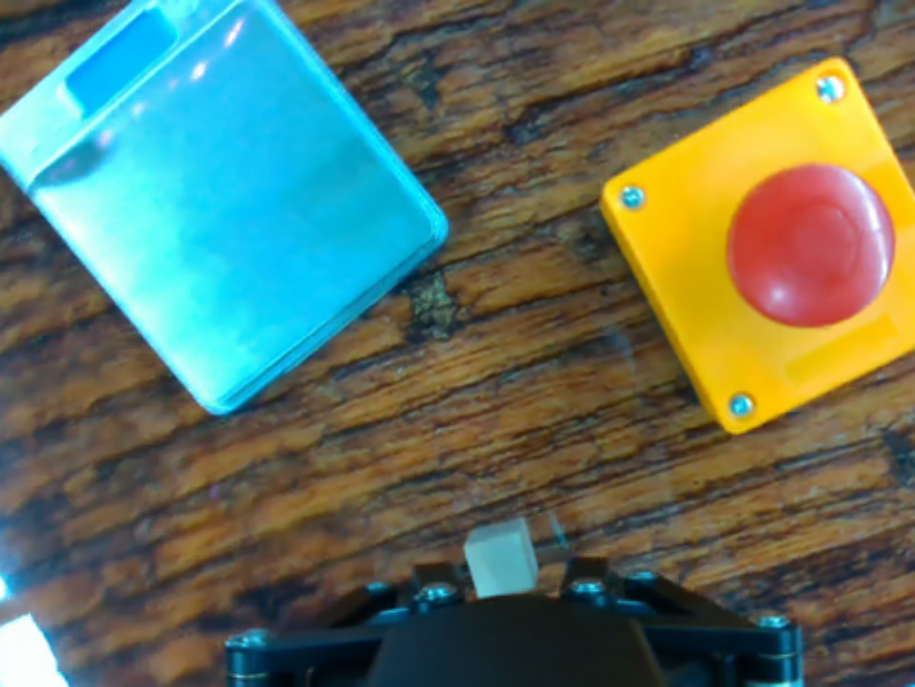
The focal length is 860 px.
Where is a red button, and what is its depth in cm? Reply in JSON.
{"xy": [813, 239], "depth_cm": 21.5}
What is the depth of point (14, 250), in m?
0.304
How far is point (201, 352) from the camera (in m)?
0.299
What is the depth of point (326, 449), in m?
0.315
